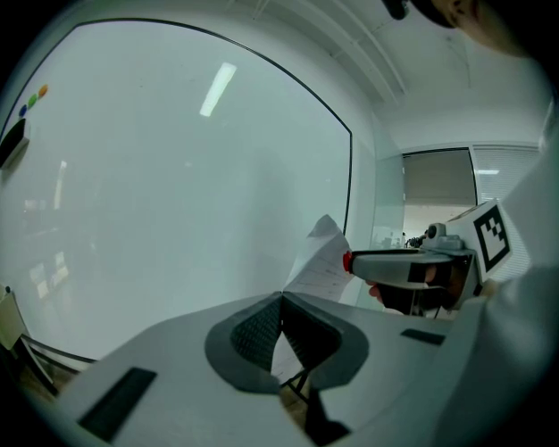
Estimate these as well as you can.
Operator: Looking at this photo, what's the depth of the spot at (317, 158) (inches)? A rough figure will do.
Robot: 16 in.
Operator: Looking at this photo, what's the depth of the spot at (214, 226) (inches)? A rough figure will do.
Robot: 9 in.
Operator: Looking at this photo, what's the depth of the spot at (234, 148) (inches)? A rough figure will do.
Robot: 10 in.
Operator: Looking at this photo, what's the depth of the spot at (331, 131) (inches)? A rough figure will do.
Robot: 17 in.
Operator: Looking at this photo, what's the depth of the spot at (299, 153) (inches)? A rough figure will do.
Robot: 14 in.
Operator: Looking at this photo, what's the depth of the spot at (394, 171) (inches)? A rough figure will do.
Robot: 40 in.
